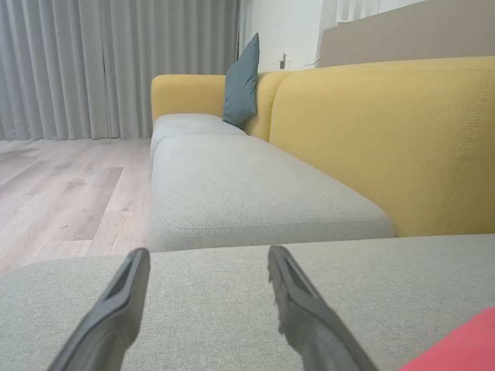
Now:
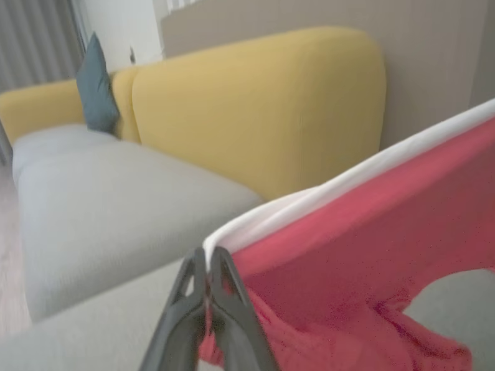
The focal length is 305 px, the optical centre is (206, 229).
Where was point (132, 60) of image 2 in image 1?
[281, 65]
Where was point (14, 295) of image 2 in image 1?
[125, 240]
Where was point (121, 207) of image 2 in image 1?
[247, 186]
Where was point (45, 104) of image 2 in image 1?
[191, 91]
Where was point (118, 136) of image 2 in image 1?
[248, 131]
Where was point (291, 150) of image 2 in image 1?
[440, 176]
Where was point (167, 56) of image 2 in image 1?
[320, 66]
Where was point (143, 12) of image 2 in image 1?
[308, 22]
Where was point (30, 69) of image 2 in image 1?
[186, 59]
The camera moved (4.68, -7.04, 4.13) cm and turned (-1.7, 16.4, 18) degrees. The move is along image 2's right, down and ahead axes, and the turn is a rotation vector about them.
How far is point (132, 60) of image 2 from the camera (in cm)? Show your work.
In image 1: (281, 65)
Lens distortion: small
With the camera's turn undone = (281, 65) rotated by (1.7, -16.4, -18) degrees = (138, 52)
Parallax in y = 52 − 60 = -8 px, too small to triangulate
Depth by eye ≈ 214.9 cm
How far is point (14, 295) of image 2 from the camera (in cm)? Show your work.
In image 1: (125, 240)
Lens distortion: small
With the camera's turn undone = (125, 240) rotated by (1.7, -16.4, -18) degrees = (30, 274)
Parallax in y = 274 − 295 = -21 px
Pixels from centre = 274 − 229 = 45 px
Depth = (focal length × move down − pixels from centre × move ahead) ÷ parallax = (305 × (-7.04) − 45 × 4.13) ÷ (-21) = (-2147.2 − 185.85) ÷ (-21) = -2333.05 ÷ (-21) = 111.1 cm
